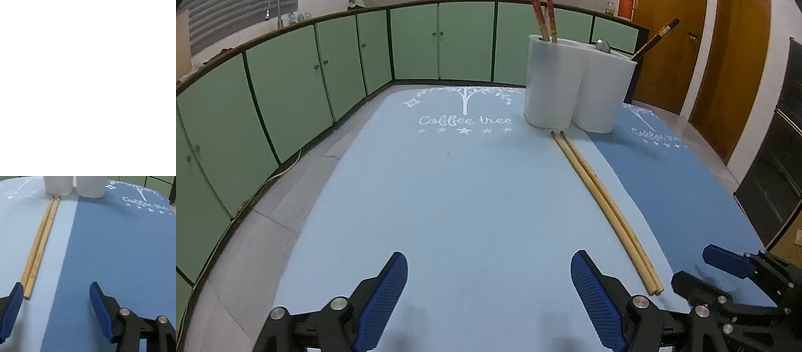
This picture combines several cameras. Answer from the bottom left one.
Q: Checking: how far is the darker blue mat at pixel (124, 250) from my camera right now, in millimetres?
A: The depth is 190 millimetres.
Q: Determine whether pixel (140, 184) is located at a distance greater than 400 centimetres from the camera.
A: No.
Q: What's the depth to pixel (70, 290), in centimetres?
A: It's roughly 14.4 centimetres from the lens.
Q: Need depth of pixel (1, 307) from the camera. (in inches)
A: Around 2.9 inches.
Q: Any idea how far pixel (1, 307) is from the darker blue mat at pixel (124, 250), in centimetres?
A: About 16.4 centimetres.
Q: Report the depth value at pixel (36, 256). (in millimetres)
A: 162 millimetres, roughly.
